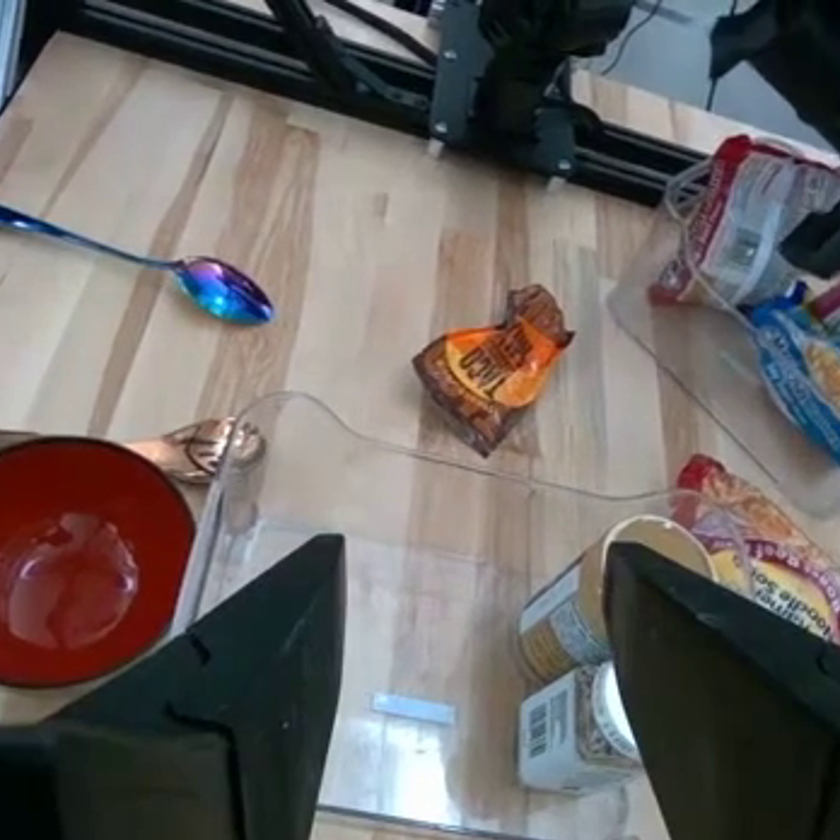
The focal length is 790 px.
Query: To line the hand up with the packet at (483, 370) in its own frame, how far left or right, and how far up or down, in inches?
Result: Right: 1.5 in and down: 3.3 in
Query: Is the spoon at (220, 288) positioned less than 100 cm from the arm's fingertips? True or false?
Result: True
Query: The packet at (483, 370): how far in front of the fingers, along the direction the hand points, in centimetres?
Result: Approx. 39.9 cm
